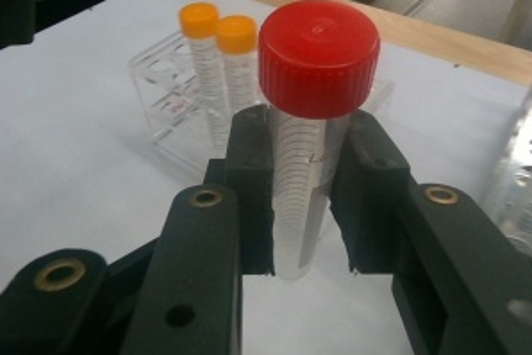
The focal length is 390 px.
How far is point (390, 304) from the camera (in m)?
0.212
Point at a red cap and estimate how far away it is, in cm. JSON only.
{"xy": [318, 43], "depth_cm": 6.4}
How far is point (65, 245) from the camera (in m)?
0.244
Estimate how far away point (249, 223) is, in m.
0.080
